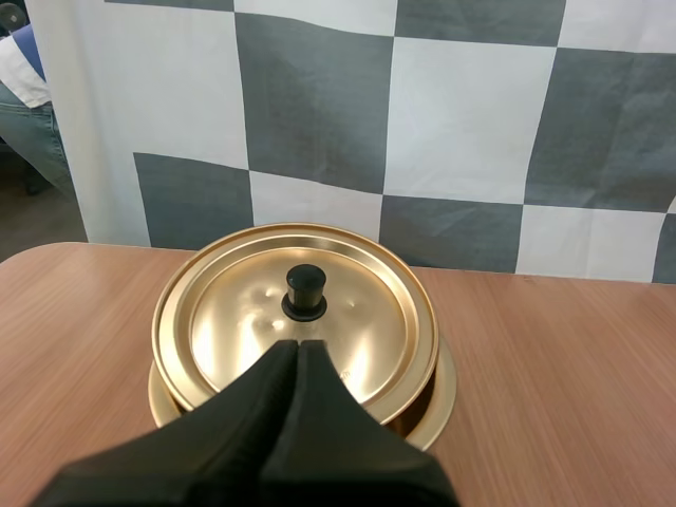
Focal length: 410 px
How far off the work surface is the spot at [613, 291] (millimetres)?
0 millimetres.
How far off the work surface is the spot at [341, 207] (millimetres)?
56 millimetres.
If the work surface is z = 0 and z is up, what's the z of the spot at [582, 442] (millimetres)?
0 millimetres.
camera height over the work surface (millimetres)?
233 millimetres.
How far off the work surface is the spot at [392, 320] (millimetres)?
70 millimetres.
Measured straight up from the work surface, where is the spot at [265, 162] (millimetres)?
95 millimetres.
